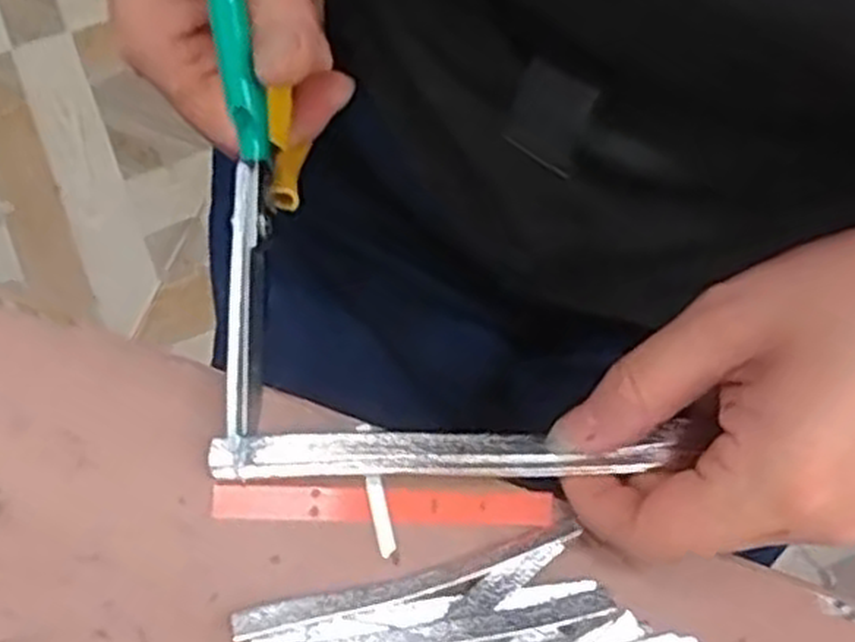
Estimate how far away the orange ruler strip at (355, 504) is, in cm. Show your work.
Opposite edges: (210, 500), (555, 509)
Physical span ≈ 10.3 cm
Span in the image = √((555 - 210)² + (509 - 500)²) = 345 px
Focal length ≈ 900 px
Depth = focal length · physical span / span in the image = 900 · 10.3 / 345 = 26.9 cm
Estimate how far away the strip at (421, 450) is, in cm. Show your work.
Opposite edges: (208, 459), (687, 450)
Physical span ≈ 14.0 cm
Span in the image = √((687 - 208)² + (459 - 450)²) = 479 px
Depth = focal length · physical span / span in the image = 900 · 14.0 / 479 = 26.3 cm
